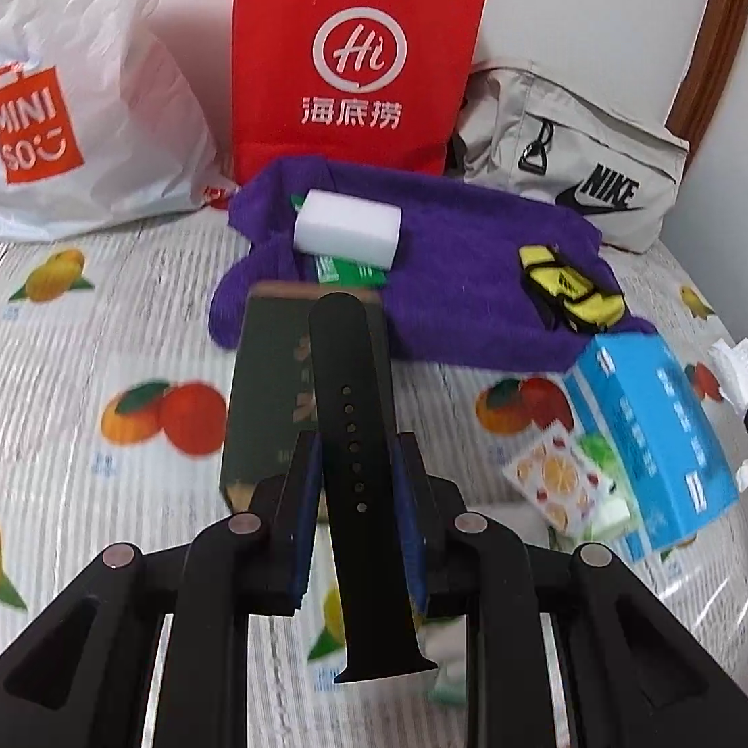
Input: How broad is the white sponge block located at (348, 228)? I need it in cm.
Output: Maybe 7.9 centimeters.
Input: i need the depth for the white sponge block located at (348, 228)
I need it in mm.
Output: Looks like 307 millimeters.
